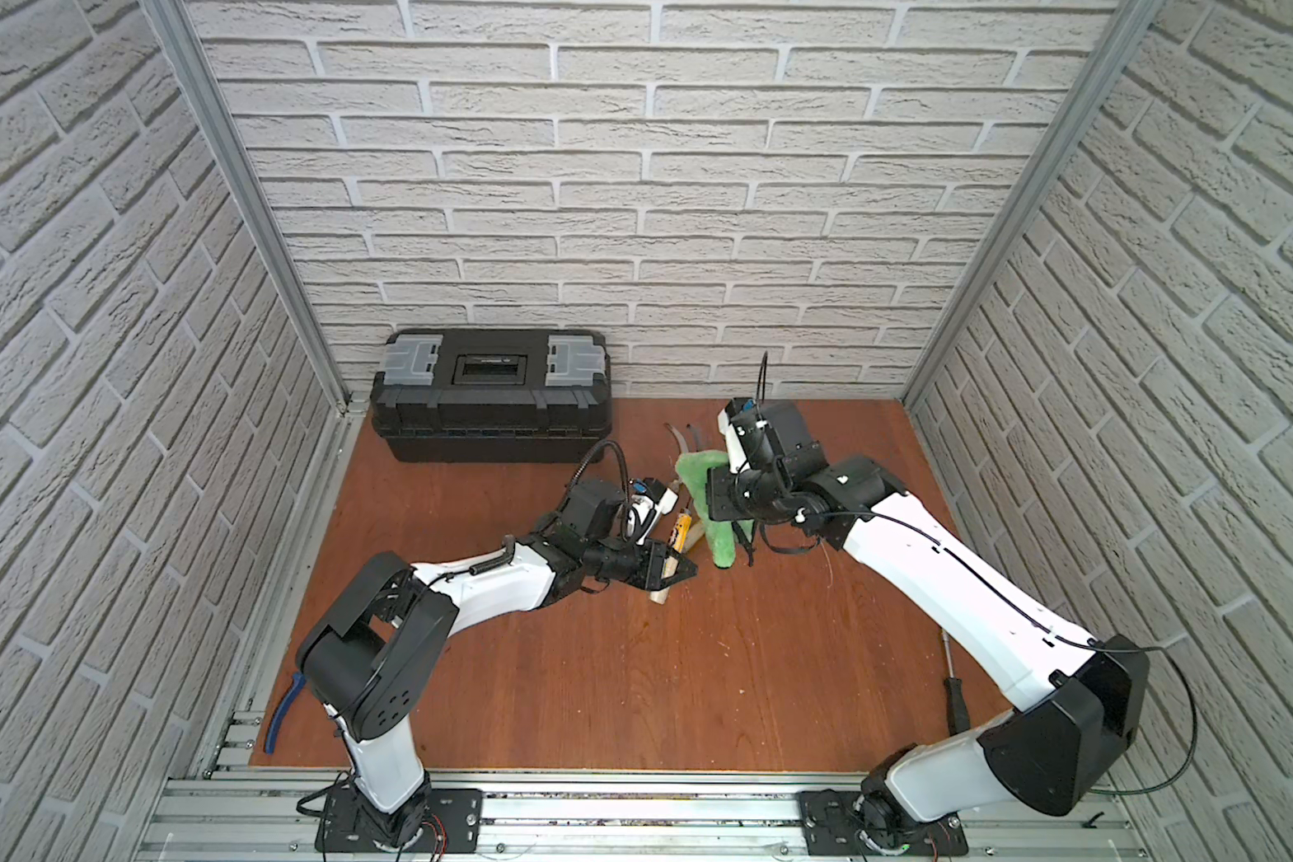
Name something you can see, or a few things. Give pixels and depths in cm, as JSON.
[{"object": "aluminium front rail frame", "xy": [545, 839], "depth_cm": 74.5}, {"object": "black plastic toolbox", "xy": [438, 395], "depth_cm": 99.6}]
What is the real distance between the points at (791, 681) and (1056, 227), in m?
0.777
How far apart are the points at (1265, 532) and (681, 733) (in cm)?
67.4
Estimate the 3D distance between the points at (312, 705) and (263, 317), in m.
0.620
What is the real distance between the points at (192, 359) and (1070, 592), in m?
1.266
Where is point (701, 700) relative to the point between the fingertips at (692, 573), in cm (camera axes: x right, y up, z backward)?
1.5, -18.6, -1.5
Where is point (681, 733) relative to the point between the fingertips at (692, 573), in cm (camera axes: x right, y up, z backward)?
-1.7, -22.1, 1.1
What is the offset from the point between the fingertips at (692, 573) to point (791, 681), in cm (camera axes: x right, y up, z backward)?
15.1, -16.5, -3.4
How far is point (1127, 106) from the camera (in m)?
0.764
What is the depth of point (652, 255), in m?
1.028
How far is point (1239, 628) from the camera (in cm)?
62.5
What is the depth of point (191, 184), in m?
0.807
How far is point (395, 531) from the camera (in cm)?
103.0
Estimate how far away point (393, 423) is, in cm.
101.9
